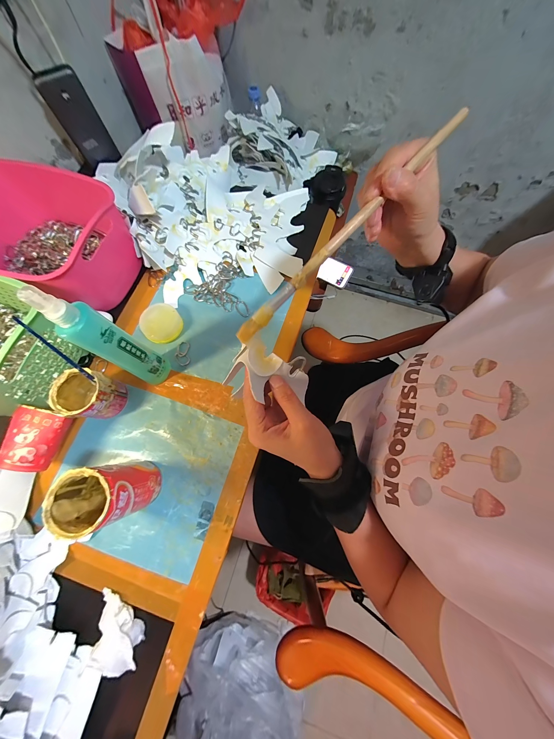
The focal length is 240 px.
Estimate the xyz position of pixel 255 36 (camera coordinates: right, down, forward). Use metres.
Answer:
(-0.062, -0.955, 0.688)

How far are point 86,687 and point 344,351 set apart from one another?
1.957 feet

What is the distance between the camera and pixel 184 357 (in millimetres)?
416

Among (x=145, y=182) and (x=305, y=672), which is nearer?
(x=305, y=672)

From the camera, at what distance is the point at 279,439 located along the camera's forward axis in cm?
22.9

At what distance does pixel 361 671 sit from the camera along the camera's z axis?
13.26 inches

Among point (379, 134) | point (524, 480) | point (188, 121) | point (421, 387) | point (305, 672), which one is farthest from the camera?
point (379, 134)

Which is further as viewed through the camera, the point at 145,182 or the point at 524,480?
the point at 145,182

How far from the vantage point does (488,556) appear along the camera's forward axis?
162 millimetres

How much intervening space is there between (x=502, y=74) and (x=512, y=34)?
0.360ft

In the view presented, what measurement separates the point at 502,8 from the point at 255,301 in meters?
0.63

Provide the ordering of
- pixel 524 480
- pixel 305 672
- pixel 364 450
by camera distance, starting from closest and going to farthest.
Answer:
pixel 524 480 < pixel 364 450 < pixel 305 672

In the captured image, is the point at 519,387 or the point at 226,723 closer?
the point at 519,387

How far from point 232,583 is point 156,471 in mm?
895

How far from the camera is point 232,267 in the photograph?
47.0 cm

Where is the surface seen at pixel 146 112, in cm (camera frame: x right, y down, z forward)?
(-33.8, -66.6, 62.0)

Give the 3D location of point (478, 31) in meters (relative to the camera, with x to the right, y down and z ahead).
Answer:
(0.382, -0.643, 0.455)

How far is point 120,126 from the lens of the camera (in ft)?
2.00

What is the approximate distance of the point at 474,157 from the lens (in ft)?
2.10

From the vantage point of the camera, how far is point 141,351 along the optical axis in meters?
0.33

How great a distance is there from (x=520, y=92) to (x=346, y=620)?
1.38m

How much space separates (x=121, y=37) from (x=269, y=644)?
5.645 feet

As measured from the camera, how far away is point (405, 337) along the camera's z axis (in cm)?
46.0
